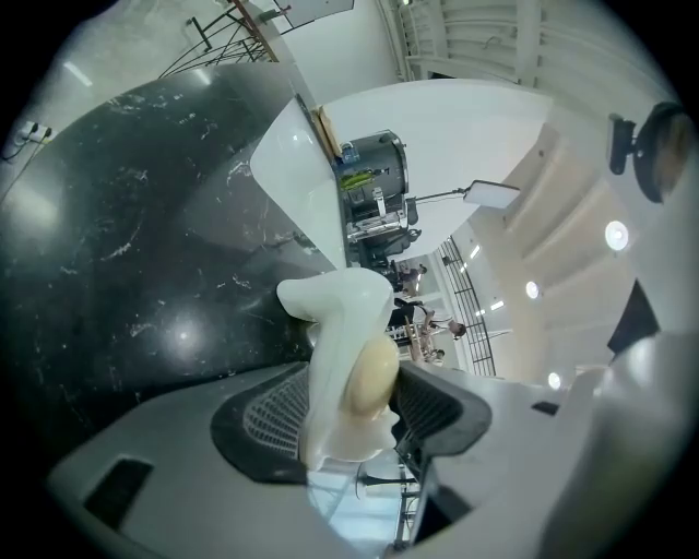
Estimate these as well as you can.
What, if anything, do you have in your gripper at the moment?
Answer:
A smooth, whitish object with a rounded cream-coloured part is between my gripper's fingers.
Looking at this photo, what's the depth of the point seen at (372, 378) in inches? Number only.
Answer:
3
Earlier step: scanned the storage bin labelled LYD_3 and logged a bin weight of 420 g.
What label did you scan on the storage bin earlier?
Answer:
The label was LYD_3.
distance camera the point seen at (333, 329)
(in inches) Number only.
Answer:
4
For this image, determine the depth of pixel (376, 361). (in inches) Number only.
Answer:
4
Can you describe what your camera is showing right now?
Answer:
A fisheye view, turned on its side, shows a pale, smooth object with a cream-coloured oval part between my gripper's fingers, beside a scuffed dark surface in a bright room with people in the background.
